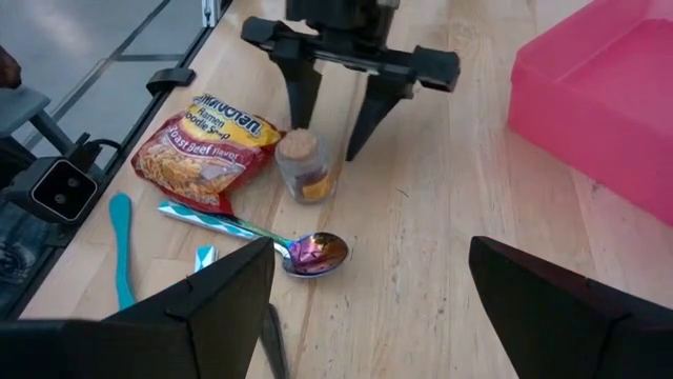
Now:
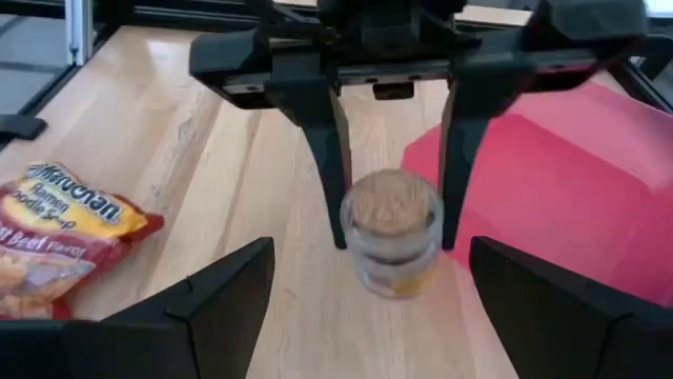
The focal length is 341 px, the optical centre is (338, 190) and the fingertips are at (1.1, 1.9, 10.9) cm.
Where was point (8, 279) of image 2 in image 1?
[191, 173]
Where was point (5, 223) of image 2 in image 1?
[183, 137]
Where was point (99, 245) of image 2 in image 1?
[247, 152]
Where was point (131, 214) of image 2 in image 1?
[268, 129]
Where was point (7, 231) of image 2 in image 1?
[185, 142]
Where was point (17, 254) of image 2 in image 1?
[194, 157]
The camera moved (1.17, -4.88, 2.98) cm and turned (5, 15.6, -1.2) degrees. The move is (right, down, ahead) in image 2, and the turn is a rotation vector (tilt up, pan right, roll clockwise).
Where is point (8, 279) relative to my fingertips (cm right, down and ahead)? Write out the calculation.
Match in image 1: (191, 173)
Lens distortion: small
Corrected for the turn = (191, 173) rotated by (-5, -15.6, 1.2) degrees = (63, 198)
Shift in y = 198 - 279 = -81 px
Pixels from centre = 198 - 190 = 8 px
Depth = (focal length * move down - pixels from centre * move ahead) / shift = (341 * (-4.88) - 8 * 2.98) / (-81) = (-1664.08 - 23.84) / (-81) = -1687.92 / (-81) = 20.8 cm
Right of the camera: about -20.4 cm
Down from the camera: about 5.5 cm
From the fingertips = (right, down, depth) - fingertips = (-20.4, 5.5, 20.8) - (1.1, 1.9, 10.9) = (-21.5, 3.6, 9.9) cm
Between the fingers? no
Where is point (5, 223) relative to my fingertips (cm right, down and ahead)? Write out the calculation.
Match in image 1: (183, 137)
Lens distortion: small
Corrected for the turn = (183, 137) rotated by (-5, -15.6, 1.2) degrees = (55, 155)
Shift in y = 155 - 223 = -68 px
Pixels from centre = 155 - 190 = -35 px
Depth = (focal length * move down - pixels from centre * move ahead) / shift = (341 * (-4.88) - (-35) * 2.98) / (-68) = (-1664.08 - (-104.3)) / (-68) = -1559.78 / (-68) = 22.9 cm
Right of the camera: about -22.6 cm
Down from the camera: about 2.3 cm
From the fingertips = (right, down, depth) - fingertips = (-22.6, 2.3, 22.9) - (1.1, 1.9, 10.9) = (-23.7, 0.4, 12.0) cm
Between the fingers? no
